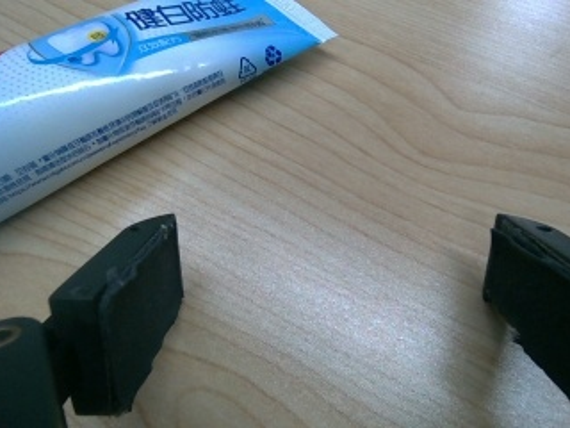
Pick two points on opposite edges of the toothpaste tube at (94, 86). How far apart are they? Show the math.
True size: about 3.8 cm
Opposite edges: (63, 31), (127, 146)
Apparent size = sqrt((127 - 63)^2 + (146 - 31)^2) = 132 px
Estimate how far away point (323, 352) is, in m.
0.097
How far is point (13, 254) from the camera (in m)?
0.110
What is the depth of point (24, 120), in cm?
9.8
